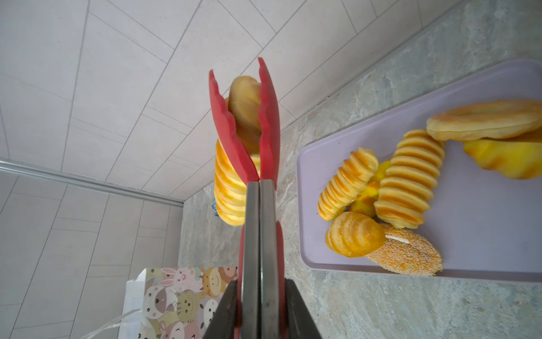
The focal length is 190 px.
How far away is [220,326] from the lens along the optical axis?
0.065m

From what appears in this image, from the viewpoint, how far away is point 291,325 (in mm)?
68

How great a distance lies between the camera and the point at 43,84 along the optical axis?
0.423 metres

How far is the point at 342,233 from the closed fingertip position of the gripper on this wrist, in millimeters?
237

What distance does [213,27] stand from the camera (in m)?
0.357

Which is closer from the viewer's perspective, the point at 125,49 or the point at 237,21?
the point at 237,21

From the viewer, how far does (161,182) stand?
2.731 feet

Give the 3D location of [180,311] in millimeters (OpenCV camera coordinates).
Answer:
(-141, 211, 334)

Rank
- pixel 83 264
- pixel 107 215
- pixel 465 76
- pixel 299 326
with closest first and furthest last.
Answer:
1. pixel 299 326
2. pixel 465 76
3. pixel 83 264
4. pixel 107 215

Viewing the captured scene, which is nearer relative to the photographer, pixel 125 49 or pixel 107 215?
pixel 125 49

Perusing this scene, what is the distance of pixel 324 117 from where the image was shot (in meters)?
0.478

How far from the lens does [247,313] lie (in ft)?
0.249

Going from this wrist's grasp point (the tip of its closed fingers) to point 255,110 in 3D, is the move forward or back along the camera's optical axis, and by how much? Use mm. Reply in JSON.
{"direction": "forward", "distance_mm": 38}

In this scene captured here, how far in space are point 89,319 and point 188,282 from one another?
0.595 metres

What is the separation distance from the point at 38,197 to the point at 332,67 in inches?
39.87

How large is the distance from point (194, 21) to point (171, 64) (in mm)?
103

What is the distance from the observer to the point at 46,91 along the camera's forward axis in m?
0.436

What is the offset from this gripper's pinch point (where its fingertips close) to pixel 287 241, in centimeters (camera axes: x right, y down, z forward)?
(6.6, 8.4, 37.1)

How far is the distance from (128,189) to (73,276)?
34.2 centimetres

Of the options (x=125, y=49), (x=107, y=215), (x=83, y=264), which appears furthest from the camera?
(x=107, y=215)

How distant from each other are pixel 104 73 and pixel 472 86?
682mm

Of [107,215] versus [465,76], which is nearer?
[465,76]

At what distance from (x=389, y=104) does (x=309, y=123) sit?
0.600 ft

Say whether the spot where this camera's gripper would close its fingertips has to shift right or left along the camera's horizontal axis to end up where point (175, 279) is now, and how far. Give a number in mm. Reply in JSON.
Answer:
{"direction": "left", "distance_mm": 158}

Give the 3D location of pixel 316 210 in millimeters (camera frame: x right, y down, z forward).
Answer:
(125, 59, 427)

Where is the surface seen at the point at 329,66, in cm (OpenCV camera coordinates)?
(15.9, -25.2, 43.8)

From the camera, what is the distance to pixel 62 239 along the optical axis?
2.197ft
